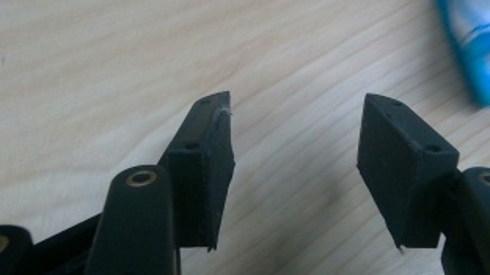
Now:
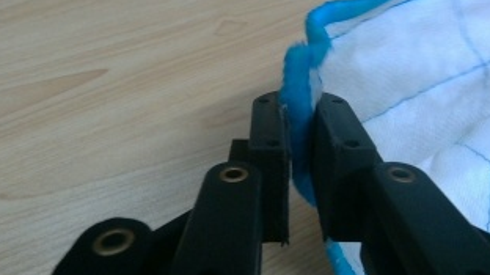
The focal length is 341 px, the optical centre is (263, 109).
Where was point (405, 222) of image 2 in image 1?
on the gripper
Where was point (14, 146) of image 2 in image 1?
out of view
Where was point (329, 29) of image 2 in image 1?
moved
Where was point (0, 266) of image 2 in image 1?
[6, 43]
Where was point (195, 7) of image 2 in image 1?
out of view
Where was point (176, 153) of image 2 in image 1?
out of view
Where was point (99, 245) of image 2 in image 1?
on the gripper
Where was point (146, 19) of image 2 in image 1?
out of view
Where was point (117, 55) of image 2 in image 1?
out of view
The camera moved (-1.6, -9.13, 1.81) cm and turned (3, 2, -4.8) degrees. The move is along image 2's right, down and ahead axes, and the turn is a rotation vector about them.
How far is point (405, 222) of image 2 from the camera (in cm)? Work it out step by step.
Same point in image 1: it moves with the camera, so can't triangulate
Depth: about 5.6 cm
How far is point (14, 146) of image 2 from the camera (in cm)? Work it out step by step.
Same point in image 1: out of view, so can't triangulate
Depth: about 15.5 cm
